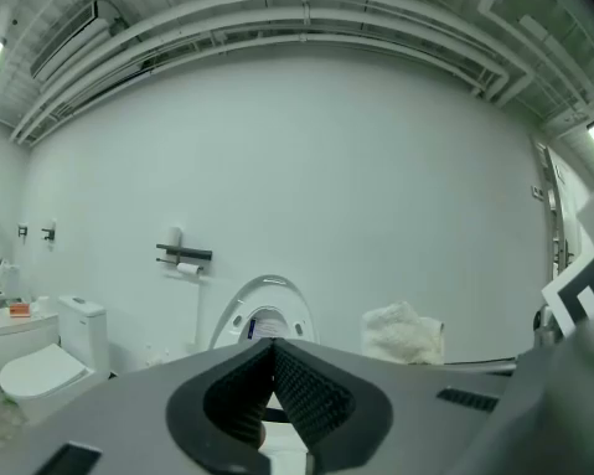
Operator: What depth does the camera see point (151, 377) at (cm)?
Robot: Roughly 5.0 cm
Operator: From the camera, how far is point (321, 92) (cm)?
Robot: Roughly 101.7 cm
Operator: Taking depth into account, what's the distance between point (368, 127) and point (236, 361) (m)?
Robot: Roughly 1.223 m
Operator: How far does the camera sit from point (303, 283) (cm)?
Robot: Roughly 85.8 cm
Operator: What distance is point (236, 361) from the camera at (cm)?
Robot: Roughly 7.5 cm
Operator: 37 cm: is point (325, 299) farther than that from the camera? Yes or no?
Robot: Yes
